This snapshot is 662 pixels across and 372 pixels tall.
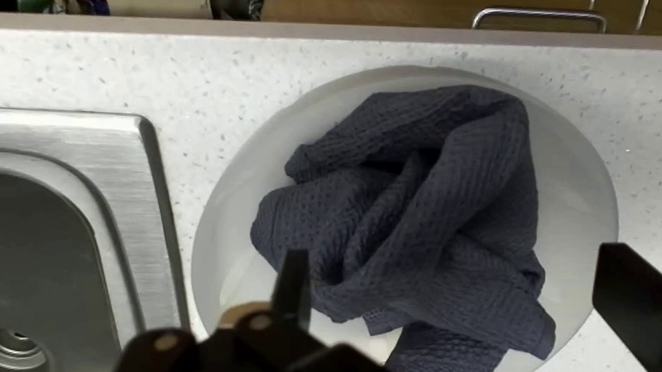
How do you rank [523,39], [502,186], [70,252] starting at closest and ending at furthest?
[502,186]
[523,39]
[70,252]

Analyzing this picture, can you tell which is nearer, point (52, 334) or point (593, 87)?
point (593, 87)

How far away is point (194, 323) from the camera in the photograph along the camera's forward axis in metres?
0.361

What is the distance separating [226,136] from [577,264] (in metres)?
0.237

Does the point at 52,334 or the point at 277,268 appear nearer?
the point at 277,268

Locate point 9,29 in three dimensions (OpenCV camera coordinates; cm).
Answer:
(-15.5, -7.5, 26.9)

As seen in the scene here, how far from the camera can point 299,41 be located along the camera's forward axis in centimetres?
27.5

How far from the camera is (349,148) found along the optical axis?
267mm

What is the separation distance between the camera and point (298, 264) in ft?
0.472

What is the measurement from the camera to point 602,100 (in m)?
0.295

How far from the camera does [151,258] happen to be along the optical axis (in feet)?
1.086

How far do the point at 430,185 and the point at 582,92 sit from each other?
0.125 meters

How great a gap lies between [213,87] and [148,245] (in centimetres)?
10.8

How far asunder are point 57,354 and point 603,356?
401mm

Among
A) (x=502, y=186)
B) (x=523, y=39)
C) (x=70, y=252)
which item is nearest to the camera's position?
(x=502, y=186)

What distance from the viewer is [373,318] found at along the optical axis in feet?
0.954

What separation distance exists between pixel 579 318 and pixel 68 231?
332mm

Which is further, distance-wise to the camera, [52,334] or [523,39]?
[52,334]

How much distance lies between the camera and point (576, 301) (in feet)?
1.150

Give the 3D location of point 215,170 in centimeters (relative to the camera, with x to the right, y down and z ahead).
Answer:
(-6.6, -0.8, 30.8)

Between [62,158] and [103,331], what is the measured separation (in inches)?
5.29

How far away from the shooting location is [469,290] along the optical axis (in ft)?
0.834

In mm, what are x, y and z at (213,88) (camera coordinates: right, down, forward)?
(-61, -51, 285)
